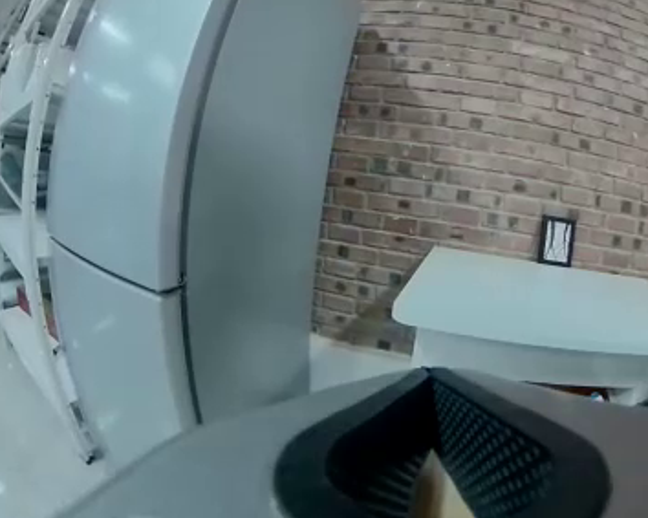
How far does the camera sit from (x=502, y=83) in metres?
0.625

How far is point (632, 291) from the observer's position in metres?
0.361

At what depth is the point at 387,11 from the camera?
0.742 metres

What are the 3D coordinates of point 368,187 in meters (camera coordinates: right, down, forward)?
(0.136, -0.229, 0.861)

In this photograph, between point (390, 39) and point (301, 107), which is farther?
point (390, 39)

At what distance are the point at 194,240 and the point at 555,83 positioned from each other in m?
1.040

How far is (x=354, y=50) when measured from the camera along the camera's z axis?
0.814 metres

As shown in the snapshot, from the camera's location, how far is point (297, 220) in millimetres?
743

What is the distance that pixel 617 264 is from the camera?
1.785ft

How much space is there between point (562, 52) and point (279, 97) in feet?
2.929

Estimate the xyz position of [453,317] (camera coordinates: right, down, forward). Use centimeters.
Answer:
(13.1, 6.4, 26.3)

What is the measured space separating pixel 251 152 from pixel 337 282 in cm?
54.9

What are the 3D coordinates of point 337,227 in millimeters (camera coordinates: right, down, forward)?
(43, -103, 927)

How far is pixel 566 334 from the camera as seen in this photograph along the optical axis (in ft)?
0.705

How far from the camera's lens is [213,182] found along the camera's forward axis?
46.3 centimetres

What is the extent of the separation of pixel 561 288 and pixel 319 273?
29.37 inches

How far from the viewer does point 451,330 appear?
0.250 meters

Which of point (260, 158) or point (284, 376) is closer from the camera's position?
point (260, 158)

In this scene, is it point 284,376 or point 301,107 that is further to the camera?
point 284,376

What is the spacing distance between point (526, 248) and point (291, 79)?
2.597ft

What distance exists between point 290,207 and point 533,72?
2.793 feet
